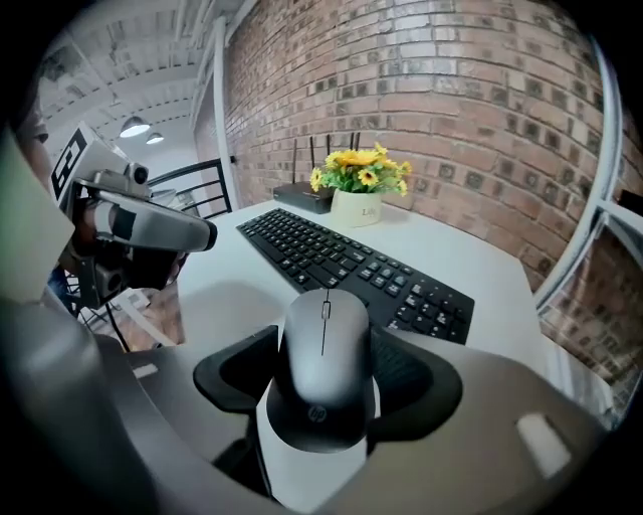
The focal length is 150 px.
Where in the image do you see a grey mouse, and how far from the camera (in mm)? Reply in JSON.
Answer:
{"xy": [324, 362], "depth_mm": 72}

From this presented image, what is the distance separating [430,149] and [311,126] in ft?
1.663

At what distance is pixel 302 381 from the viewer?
6.7 cm

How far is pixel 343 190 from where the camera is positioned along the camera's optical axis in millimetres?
333

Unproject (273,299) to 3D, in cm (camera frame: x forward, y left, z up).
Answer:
(18.8, 6.4, -5.9)

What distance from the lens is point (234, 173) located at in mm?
1480

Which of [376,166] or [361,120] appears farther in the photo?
[361,120]

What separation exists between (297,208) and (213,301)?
346 mm

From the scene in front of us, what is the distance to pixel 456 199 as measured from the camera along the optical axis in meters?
0.331

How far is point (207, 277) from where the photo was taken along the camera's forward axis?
21.9cm

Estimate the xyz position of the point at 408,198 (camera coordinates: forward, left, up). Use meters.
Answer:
(0.436, -0.275, 0.179)

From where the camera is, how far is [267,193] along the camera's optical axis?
110.3 cm

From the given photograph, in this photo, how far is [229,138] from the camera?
1284 millimetres

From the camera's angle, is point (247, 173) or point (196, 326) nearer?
point (196, 326)

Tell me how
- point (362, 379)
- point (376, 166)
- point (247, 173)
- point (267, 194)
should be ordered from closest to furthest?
point (362, 379)
point (376, 166)
point (267, 194)
point (247, 173)

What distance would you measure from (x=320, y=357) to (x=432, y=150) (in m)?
0.524

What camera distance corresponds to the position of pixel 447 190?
1.115 ft

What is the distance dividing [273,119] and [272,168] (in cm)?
31.4
